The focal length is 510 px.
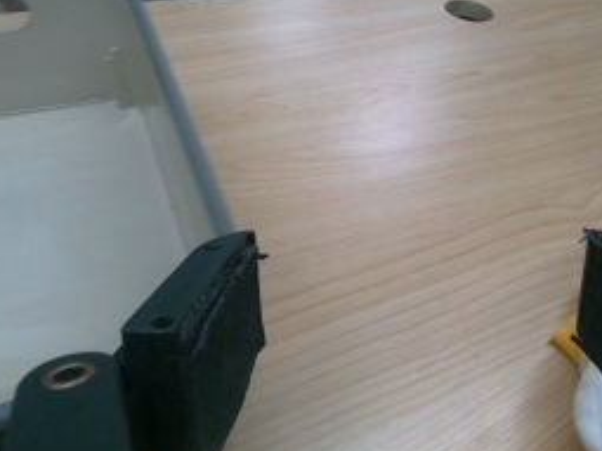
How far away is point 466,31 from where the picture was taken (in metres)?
0.463

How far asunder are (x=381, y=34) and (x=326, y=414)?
0.347 m

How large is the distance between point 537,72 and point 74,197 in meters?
0.364

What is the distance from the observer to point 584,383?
0.170 metres

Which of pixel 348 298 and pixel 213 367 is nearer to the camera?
pixel 213 367

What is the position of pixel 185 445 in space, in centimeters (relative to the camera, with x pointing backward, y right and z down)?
(-7.0, -1.5, 2.9)

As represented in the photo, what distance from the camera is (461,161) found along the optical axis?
331 millimetres

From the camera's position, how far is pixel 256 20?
0.454 metres

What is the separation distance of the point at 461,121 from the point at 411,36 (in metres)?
0.127

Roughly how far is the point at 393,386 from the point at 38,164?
0.234 m

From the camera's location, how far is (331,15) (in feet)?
1.540

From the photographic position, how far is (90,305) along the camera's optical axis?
0.249m

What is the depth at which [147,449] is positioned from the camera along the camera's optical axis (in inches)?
2.82

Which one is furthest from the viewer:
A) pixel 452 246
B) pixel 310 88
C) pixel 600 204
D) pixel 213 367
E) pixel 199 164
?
pixel 310 88

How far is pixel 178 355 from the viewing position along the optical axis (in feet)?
0.222

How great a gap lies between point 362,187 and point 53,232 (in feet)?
0.552

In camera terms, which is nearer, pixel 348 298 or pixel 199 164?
pixel 199 164

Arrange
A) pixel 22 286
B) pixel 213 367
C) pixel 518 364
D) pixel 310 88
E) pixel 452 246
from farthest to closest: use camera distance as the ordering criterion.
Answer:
pixel 310 88 → pixel 452 246 → pixel 22 286 → pixel 518 364 → pixel 213 367

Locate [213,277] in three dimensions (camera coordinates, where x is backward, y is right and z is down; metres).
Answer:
(-0.082, -0.013, 0.008)

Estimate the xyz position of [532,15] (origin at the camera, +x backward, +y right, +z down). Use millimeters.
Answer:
(-496, 234, -214)

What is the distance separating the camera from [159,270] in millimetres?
263

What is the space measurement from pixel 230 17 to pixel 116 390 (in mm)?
440

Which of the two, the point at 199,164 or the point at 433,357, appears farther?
the point at 433,357
